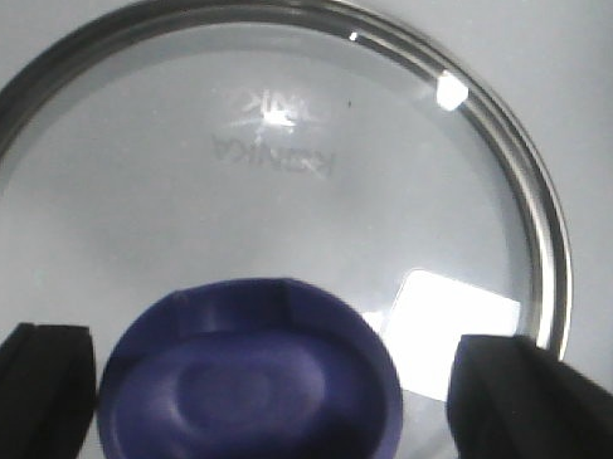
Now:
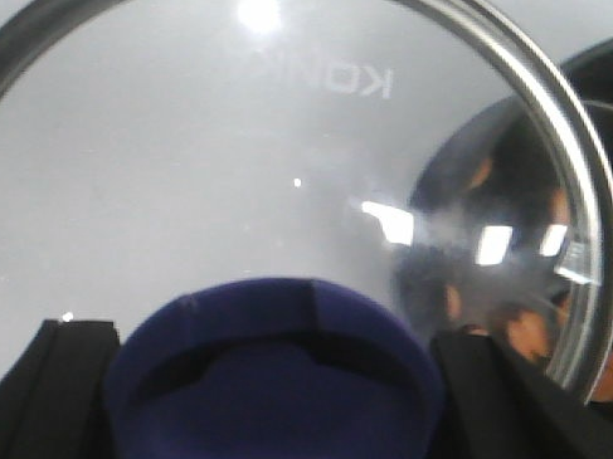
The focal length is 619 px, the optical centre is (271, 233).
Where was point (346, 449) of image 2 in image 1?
moved
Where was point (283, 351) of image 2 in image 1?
moved
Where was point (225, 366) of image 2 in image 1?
moved
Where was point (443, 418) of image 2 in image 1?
on the gripper
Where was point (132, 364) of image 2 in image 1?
on the gripper
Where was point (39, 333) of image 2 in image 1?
on the gripper
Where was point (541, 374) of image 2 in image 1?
on the gripper
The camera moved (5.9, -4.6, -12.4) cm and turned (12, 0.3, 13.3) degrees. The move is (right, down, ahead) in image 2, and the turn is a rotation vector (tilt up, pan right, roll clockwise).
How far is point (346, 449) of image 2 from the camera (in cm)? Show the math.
In image 1: it moved, so can't triangulate
Depth ≈ 10.2 cm
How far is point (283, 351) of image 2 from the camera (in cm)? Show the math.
In image 1: it moved, so can't triangulate
Depth ≈ 9.6 cm
